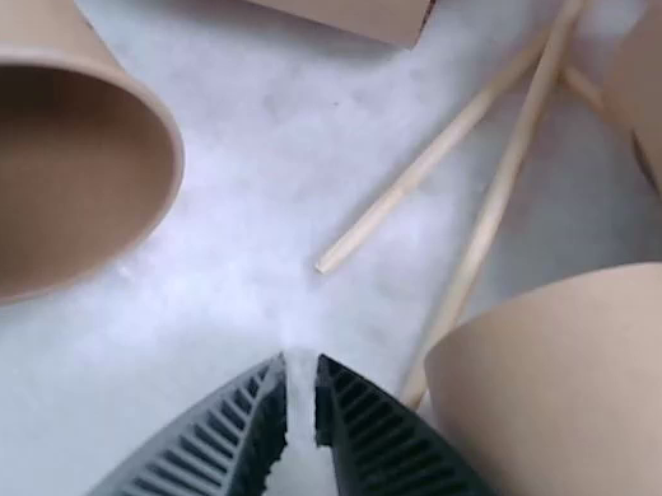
Query: Estimate how far the surface at (297, 56) lies from the surface at (89, 57) in the physical scene. I need it in inches.
Result: 3.2 inches
Query: Along the optical axis, what's the offset from the surface at (89, 57) to the surface at (75, 279) (inches)?
Result: 1.9 inches
Query: What's the length of the vector from the surface at (609, 197) to the surface at (223, 65) (inches)?
Result: 4.4 inches
Query: Please report the distance between the lens and the surface at (223, 65). I need it in inches.
Result: 6.6 inches
Query: Say how far the surface at (325, 34) is from the surface at (75, 279). I need it in inches.
Result: 3.8 inches
